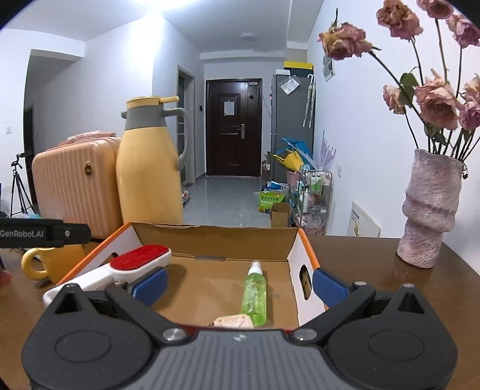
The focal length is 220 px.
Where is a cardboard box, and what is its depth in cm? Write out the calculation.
Pixel: (280, 210)
Opposite edges: (270, 215), (289, 215)
Size in pixels = 289 - 270 = 19 px
Actual size ≈ 18.5 cm
Depth = focal length × actual size / size in pixels = 220 × 18.5 / 19 = 214.2 cm
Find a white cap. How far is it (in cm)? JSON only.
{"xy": [255, 268], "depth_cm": 35.2}
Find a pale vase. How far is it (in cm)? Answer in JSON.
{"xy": [430, 205], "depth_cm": 31.1}
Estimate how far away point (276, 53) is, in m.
3.498
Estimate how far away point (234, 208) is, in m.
3.025
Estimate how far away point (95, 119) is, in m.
2.418
